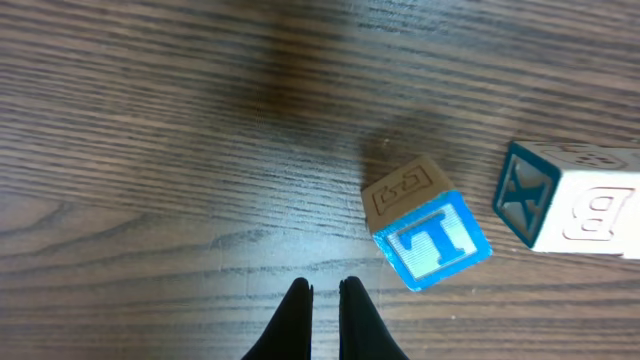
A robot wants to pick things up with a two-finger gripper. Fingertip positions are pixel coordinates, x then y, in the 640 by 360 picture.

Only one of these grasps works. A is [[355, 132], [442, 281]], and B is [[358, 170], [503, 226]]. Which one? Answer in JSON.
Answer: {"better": "A", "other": "blocked"}

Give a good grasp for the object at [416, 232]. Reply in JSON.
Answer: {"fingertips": [[354, 241], [480, 173]]}

